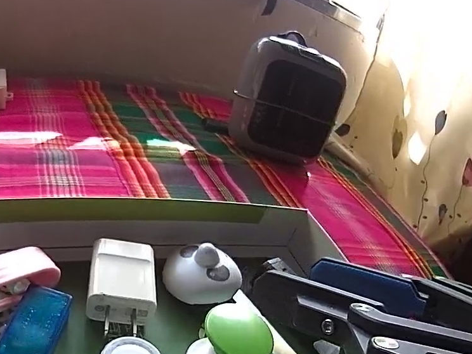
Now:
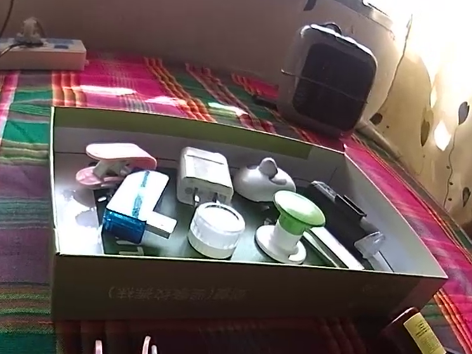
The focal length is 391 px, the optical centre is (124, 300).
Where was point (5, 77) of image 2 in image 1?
out of view
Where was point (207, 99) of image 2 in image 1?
[147, 134]
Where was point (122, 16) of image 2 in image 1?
[55, 34]
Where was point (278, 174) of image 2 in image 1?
[220, 263]
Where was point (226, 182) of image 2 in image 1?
[147, 292]
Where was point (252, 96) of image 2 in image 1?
[202, 119]
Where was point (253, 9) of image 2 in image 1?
[204, 17]
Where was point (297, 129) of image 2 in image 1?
[252, 161]
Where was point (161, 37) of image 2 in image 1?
[99, 54]
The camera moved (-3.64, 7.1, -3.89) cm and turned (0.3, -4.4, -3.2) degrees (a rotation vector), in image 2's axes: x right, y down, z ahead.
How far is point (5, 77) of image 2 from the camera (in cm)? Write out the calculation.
In image 1: out of view, so can't triangulate
Estimated depth ≈ 36.2 cm
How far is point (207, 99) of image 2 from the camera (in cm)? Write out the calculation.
In image 1: (147, 134)
Lens distortion: too large to triangulate
Estimated depth ≈ 40.8 cm
